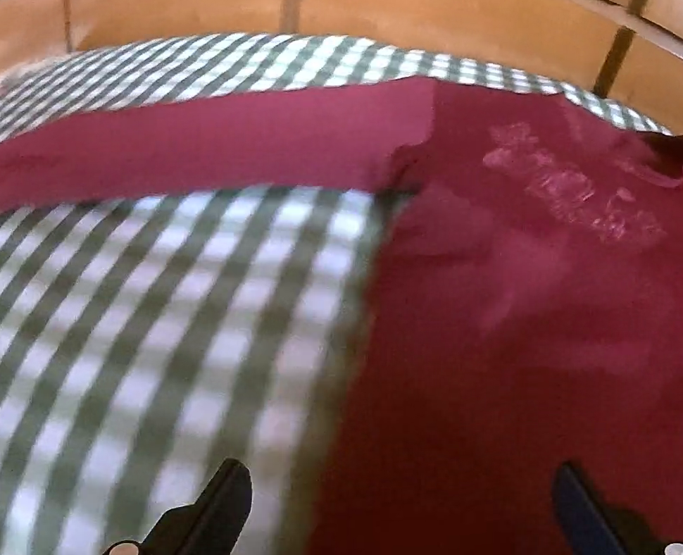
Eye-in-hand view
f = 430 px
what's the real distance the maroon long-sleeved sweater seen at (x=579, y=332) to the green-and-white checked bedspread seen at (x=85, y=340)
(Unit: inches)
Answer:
9.3 in
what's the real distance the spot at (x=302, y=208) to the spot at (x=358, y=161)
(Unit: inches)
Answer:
1.8 in
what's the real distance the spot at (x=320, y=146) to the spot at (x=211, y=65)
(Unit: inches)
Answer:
9.9 in
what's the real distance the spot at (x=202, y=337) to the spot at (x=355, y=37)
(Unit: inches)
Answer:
17.6 in
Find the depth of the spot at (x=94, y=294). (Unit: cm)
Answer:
20.6 cm
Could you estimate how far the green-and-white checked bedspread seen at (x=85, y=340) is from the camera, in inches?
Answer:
7.3 in
